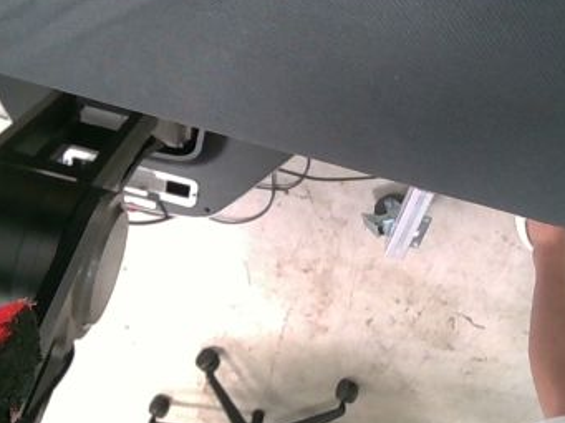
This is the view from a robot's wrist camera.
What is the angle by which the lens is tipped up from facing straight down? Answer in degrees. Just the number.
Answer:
44
